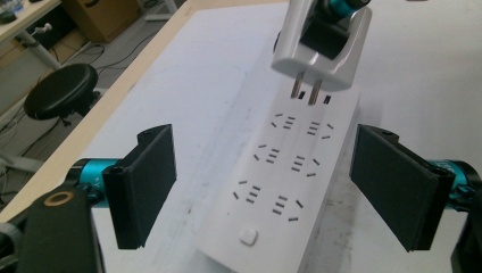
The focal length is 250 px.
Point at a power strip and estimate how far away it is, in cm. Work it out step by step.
Location: (284, 171)
Edge pixels: (243, 162), (326, 191)
Size in pixels = sqrt((326 - 243)^2 + (191 - 162)^2) = 88 px
True size: about 7.8 cm
Distance = focal length * true size / size in pixels = 250 * 7.8 / 88 = 22.2 cm
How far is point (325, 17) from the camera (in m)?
0.126
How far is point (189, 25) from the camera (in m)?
0.514
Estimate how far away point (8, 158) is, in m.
1.379
